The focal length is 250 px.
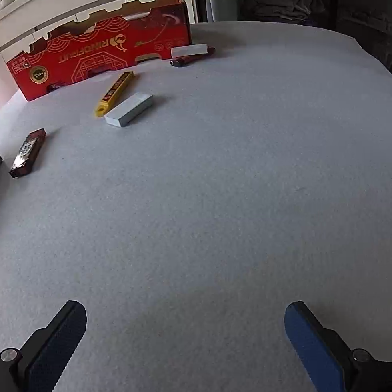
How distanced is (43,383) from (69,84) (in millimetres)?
401

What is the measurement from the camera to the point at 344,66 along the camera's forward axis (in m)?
0.29

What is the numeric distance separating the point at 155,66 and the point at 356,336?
365 mm

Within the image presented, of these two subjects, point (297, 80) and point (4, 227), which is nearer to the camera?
point (4, 227)

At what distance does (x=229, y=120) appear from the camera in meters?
0.21

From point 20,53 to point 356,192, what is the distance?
19.68 inches

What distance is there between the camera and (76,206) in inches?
6.54

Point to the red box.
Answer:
[27, 152]

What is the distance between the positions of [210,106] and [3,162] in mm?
245

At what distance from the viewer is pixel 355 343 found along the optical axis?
0.301 ft

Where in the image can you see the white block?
(188, 50)

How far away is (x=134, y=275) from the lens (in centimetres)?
12.9

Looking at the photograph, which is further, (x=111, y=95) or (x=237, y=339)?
(x=111, y=95)

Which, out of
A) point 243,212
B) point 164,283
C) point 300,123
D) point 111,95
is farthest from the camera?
point 111,95

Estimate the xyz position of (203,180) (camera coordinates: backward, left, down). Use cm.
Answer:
(-16.7, -0.5, -1.0)

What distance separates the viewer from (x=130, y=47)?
302 millimetres

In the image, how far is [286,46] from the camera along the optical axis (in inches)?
13.35

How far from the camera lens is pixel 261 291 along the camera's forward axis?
0.12 meters

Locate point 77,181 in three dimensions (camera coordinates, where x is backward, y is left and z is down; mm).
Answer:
(-183, 95, -14)
